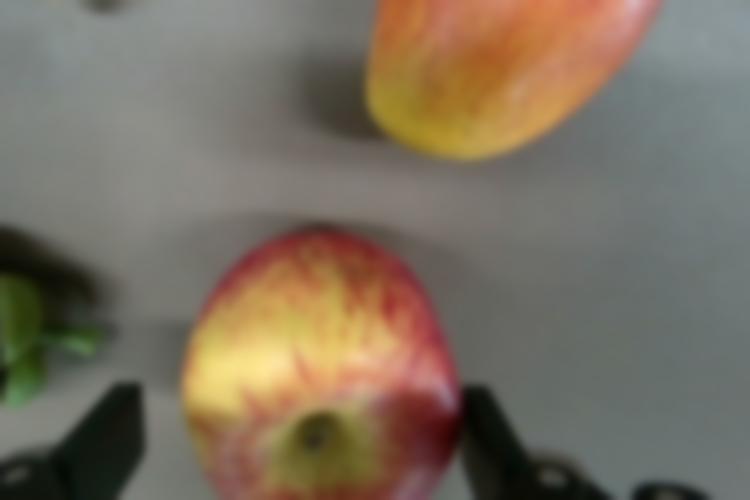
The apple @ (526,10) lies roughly 0.127m from the fingertips.
